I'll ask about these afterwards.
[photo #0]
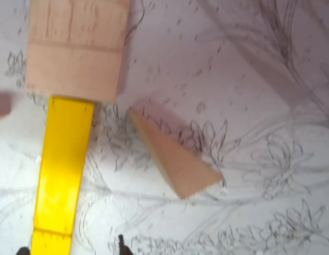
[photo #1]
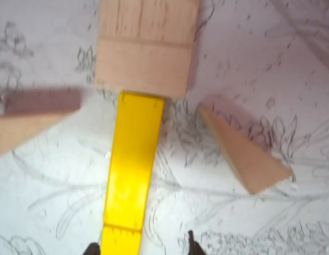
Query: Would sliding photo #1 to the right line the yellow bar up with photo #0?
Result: No.
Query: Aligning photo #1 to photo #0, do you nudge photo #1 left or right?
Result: Left.
